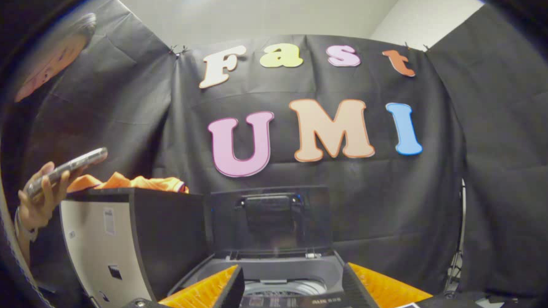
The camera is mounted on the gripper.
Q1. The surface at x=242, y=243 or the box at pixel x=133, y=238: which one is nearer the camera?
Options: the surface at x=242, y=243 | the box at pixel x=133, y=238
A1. the box at pixel x=133, y=238

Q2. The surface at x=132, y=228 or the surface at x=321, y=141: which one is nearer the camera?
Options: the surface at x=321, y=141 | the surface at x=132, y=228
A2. the surface at x=132, y=228

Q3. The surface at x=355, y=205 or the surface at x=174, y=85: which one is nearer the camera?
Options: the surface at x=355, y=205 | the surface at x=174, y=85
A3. the surface at x=355, y=205

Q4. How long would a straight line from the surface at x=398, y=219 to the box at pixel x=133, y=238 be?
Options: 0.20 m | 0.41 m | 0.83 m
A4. 0.83 m

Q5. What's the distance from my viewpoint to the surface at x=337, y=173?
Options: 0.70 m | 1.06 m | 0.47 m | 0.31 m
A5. 0.70 m

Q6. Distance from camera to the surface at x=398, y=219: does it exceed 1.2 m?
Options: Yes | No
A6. No

